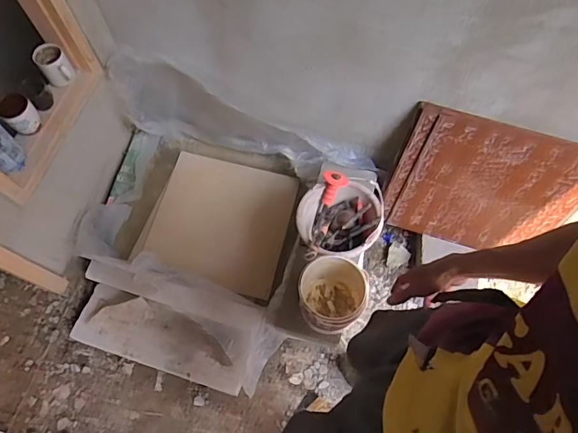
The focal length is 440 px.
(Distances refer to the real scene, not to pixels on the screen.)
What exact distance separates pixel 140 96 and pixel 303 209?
72.8cm

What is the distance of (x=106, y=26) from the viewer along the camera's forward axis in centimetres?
133.6

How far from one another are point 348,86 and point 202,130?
661mm

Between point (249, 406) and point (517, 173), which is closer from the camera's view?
point (517, 173)

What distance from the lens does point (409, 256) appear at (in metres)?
1.73

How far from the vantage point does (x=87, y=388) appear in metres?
1.54

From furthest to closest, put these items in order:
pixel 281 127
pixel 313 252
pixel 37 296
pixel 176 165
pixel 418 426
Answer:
pixel 176 165
pixel 37 296
pixel 281 127
pixel 313 252
pixel 418 426

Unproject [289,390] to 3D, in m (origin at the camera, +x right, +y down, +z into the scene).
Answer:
(0.000, 0.616, 1.546)

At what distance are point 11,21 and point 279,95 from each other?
103.1 centimetres

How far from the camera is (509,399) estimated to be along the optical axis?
0.34m

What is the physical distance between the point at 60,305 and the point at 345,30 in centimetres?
140.1

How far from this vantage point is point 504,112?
1.24 metres

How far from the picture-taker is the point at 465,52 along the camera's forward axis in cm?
111.0

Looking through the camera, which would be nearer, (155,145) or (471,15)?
(471,15)

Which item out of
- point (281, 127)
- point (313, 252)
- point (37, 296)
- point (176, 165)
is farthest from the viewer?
point (176, 165)

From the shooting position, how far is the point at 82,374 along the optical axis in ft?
5.11

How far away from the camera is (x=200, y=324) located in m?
1.44

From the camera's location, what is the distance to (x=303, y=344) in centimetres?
158.9

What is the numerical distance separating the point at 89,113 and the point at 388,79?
0.95 meters

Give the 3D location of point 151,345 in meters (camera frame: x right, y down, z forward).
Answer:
(-0.485, 0.453, 1.525)

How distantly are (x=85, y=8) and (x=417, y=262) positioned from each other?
141.2cm

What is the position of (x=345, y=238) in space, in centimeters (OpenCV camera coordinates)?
(17.9, 7.0, 139.0)
